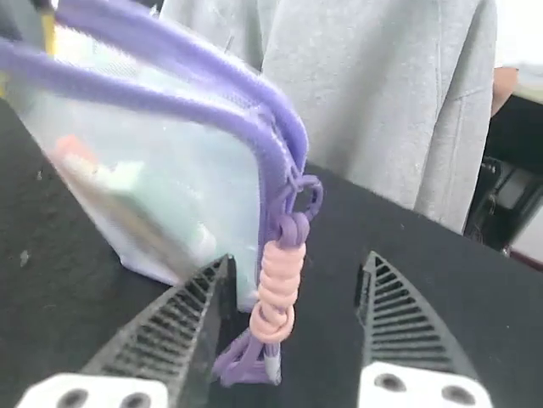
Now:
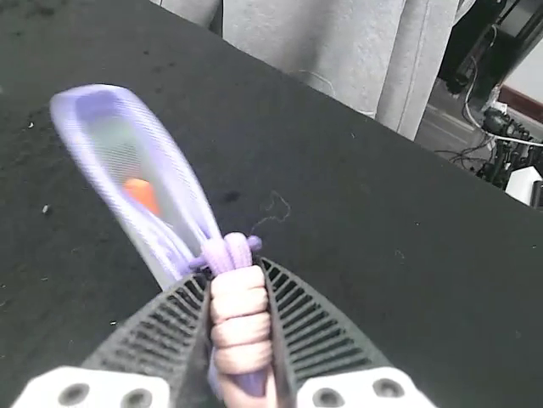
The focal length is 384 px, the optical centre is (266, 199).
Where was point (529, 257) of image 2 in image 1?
out of view
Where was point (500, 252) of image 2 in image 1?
out of view
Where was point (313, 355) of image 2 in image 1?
on the gripper
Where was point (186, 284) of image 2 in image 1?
on the gripper
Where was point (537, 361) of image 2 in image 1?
out of view
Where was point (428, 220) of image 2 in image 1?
out of view
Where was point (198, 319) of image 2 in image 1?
on the gripper
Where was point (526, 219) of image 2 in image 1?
out of view
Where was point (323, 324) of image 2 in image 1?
on the gripper
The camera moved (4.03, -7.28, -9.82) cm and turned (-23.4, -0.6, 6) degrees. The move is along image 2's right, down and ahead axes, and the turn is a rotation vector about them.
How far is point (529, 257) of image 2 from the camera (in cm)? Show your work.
In image 1: out of view, so can't triangulate
Depth ≈ 34.4 cm
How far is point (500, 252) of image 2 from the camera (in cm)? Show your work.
In image 1: out of view, so can't triangulate
Depth ≈ 34.1 cm
